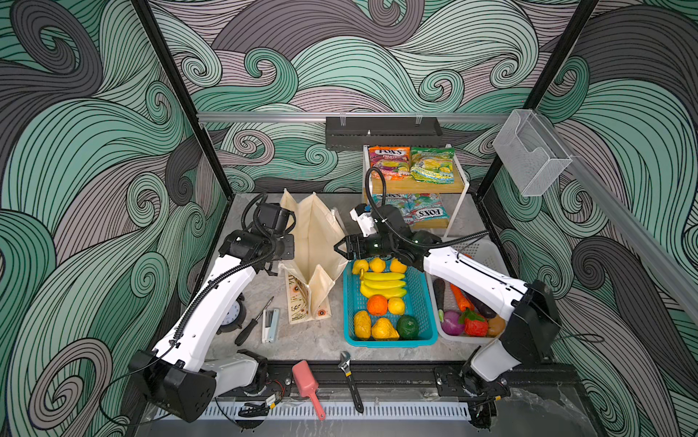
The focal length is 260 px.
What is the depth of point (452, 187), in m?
0.78
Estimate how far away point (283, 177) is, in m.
1.24
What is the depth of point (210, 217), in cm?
111.6
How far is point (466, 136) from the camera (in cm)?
105.0
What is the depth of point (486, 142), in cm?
107.2
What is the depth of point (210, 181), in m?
1.12
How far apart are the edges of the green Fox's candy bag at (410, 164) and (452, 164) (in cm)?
12.1
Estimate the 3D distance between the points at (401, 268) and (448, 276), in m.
0.40
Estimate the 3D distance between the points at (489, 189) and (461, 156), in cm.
23.0
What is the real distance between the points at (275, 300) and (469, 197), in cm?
95.9
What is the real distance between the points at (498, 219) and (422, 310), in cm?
61.3
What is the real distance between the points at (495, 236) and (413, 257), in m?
0.77
